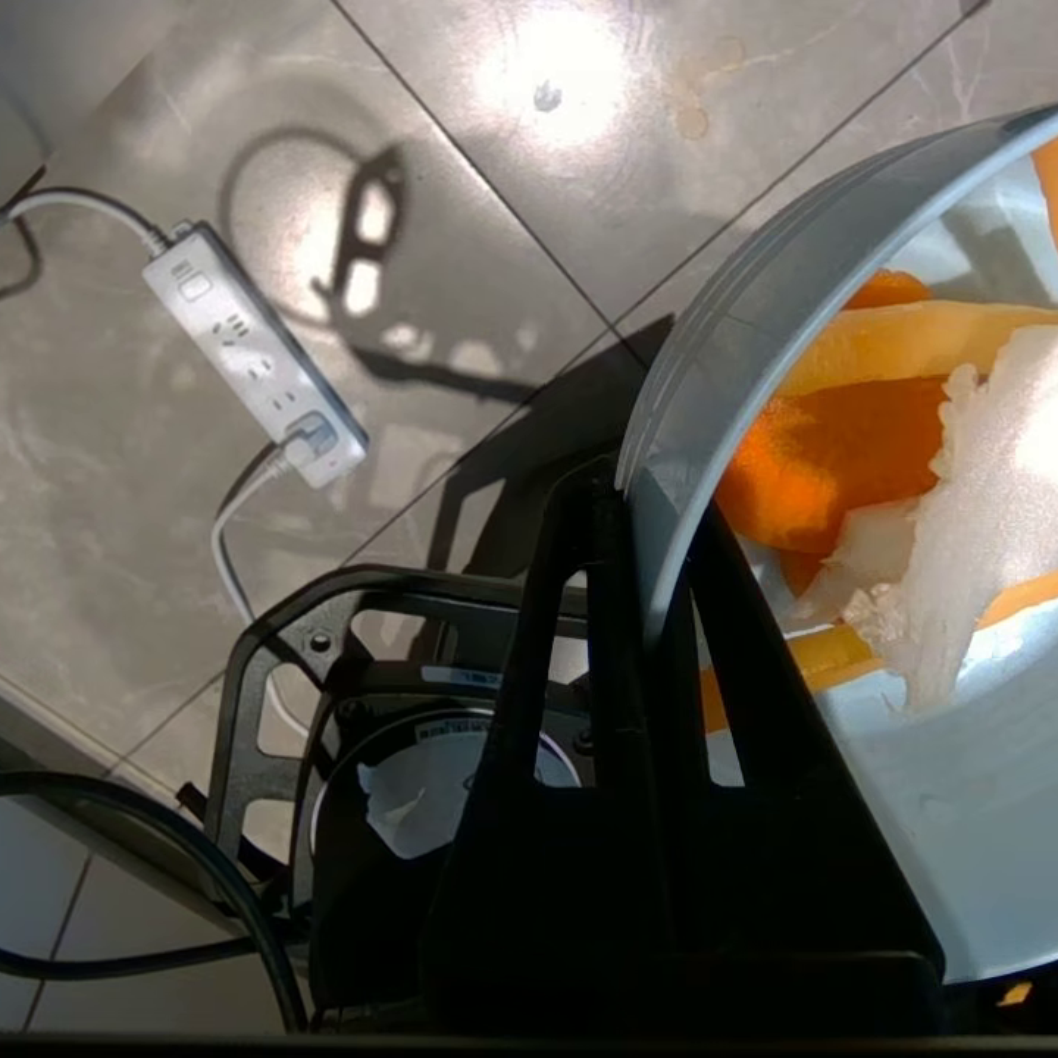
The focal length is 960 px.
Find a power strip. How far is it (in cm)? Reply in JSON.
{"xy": [209, 296], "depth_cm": 70.8}
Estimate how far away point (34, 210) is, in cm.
69.3
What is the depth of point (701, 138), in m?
0.74
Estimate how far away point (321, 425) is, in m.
0.76
